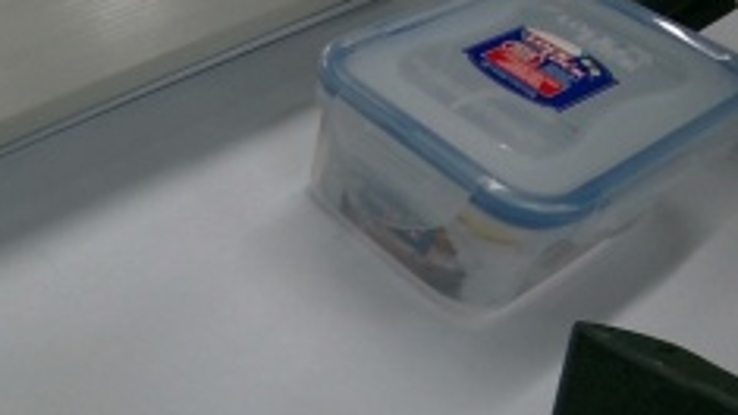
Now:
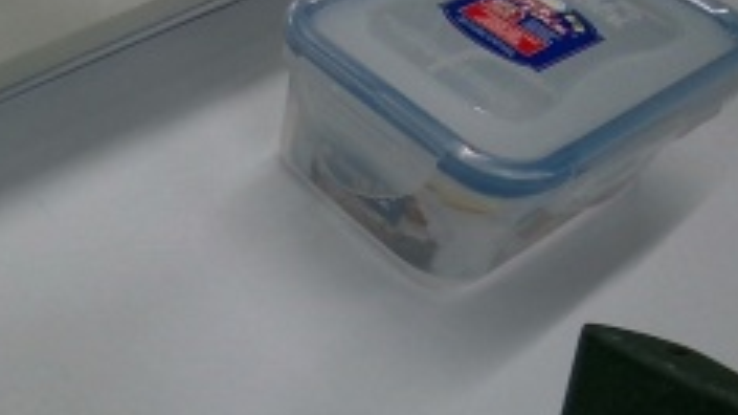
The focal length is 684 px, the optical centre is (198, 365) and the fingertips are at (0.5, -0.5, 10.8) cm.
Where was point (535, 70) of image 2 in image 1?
[557, 111]
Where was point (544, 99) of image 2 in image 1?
[566, 137]
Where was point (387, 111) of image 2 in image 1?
[419, 148]
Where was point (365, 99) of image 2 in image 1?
[398, 136]
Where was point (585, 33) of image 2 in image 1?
[601, 76]
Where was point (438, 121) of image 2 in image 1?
[468, 157]
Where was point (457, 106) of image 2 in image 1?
[485, 143]
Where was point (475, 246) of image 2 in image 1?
[502, 275]
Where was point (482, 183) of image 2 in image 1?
[510, 216]
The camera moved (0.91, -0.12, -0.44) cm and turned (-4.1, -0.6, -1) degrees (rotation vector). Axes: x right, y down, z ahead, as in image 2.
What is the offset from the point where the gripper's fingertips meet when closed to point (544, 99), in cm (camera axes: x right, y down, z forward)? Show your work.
Match in image 1: (566, 137)
Lens distortion: small
Without the rotation = (566, 137) rotated by (4.1, 0.6, 1) degrees = (590, 86)
Disparity in x = 590 − 544 = 46 px
Pixels from centre = 590 − 198 = 392 px
Depth = (focal length × move right − pixels from centre × move ahead) / disparity = (684 × 0.91 − 392 × (-0.44)) / 46 = (622.44 − (-172.48)) / 46 = 794.92 / 46 = 17.3 cm
Right of the camera ≈ 8.9 cm
Down from the camera ≈ -6.8 cm
Offset = (right, down, depth) − fingertips = (8.9, -6.8, 17.3) − (0.5, -0.5, 10.8) = (8.4, -6.3, 6.5) cm
Between the fingers? no
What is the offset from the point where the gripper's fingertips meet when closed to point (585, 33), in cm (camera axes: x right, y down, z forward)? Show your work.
Match in image 1: (601, 76)
Lens distortion: small
Without the rotation = (601, 76) rotated by (4.1, 0.6, 1) degrees = (630, 22)
Disparity in x = 630 − 585 = 45 px
Pixels from centre = 630 − 198 = 432 px
Depth = (focal length × move right − pixels from centre × move ahead) / disparity = (684 × 0.91 − 432 × (-0.44)) / 45 = (622.44 − (-190.08)) / 45 = 812.52 / 45 = 18.1 cm
Right of the camera = (x − centre x) × depth / focal length = (585 − 198) × 18.1 / 684 = 10.2 cm
Down from the camera = (y − centre y) × depth / focal length = (33 − 365) × 18.1 / 684 = -8.8 cm
Offset = (right, down, depth) − fingertips = (10.2, -8.8, 18.1) − (0.5, -0.5, 10.8) = (9.7, -8.3, 7.3) cm
Between the fingers? no
